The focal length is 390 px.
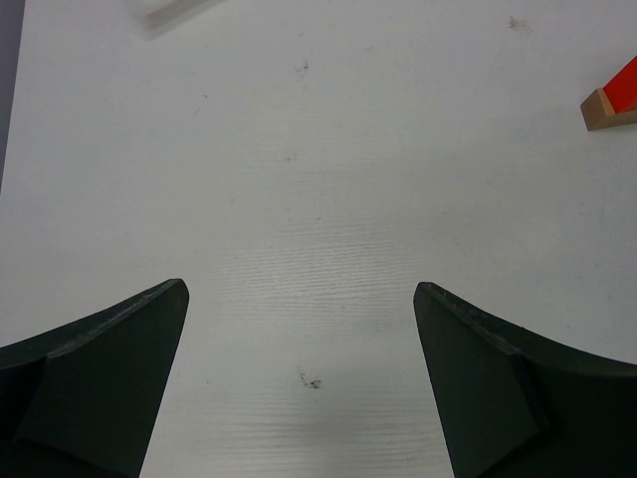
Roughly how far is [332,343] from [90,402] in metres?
0.227

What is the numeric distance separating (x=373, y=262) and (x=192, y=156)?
0.184 meters

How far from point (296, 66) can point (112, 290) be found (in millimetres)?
255

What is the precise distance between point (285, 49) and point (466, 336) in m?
0.337

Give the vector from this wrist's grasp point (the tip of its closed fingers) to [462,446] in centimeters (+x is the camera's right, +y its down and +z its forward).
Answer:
(4.5, 3.7, -4.6)

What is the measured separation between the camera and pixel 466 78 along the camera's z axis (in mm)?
337

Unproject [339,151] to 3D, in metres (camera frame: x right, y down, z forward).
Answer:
(0.022, -0.080, 0.333)

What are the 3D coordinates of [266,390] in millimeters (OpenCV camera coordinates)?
(-37, 112, 298)

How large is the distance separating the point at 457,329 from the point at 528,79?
315 mm

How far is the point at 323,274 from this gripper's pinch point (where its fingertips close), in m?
0.164

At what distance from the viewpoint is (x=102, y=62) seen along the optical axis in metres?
0.375

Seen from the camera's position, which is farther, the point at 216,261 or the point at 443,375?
the point at 216,261

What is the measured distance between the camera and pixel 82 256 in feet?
1.097

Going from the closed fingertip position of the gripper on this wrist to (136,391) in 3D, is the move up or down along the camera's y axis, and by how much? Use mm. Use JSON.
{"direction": "down", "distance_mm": 25}

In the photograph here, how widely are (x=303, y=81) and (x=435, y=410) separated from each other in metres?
0.295

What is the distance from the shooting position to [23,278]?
33.5 cm

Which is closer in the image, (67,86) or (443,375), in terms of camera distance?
(443,375)

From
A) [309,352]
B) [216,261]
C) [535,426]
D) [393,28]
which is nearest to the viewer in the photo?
[535,426]

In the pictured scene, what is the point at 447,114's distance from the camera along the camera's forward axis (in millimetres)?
332

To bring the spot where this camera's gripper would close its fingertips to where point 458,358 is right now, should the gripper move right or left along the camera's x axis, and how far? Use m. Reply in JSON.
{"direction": "right", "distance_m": 0.045}

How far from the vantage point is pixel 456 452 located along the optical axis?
0.353 feet

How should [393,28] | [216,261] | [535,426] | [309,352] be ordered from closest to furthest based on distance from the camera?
1. [535,426]
2. [309,352]
3. [216,261]
4. [393,28]

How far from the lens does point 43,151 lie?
14.17 inches

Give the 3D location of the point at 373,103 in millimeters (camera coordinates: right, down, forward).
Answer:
(52, -125, 340)

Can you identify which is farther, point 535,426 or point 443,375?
point 443,375

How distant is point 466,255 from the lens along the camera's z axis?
12.04 inches

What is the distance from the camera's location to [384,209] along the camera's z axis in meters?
0.319
